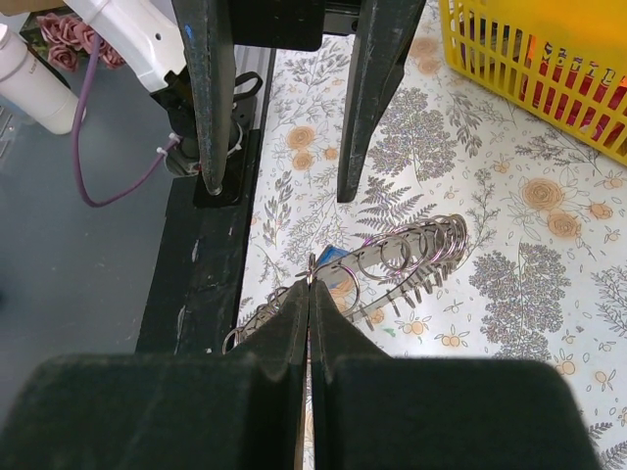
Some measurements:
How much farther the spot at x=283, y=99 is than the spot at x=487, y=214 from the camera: 16 cm.
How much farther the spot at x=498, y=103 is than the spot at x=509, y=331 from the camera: 11 cm.
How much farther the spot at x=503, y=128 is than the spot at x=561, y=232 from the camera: 7 cm.
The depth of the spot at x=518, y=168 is 43 cm.
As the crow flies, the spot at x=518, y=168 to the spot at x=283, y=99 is 34 cm.
